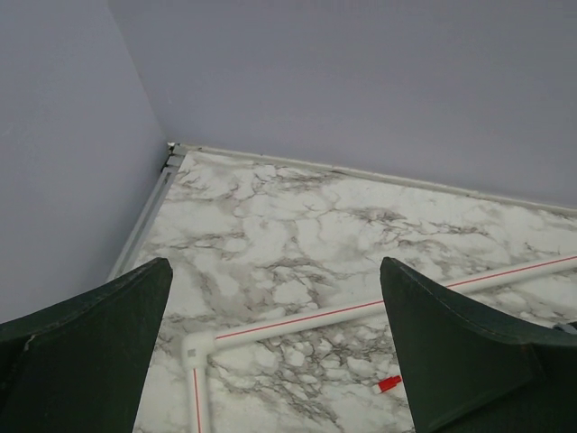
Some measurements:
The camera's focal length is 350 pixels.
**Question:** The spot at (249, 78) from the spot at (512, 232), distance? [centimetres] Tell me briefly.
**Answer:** Around 52.0 cm, point to point.

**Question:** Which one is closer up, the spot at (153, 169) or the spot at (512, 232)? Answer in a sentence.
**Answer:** The spot at (512, 232) is nearer.

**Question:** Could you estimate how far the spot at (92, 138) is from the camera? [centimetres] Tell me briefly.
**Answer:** Approximately 51.7 cm.

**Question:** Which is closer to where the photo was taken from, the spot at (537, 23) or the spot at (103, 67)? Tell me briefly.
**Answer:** The spot at (537, 23).

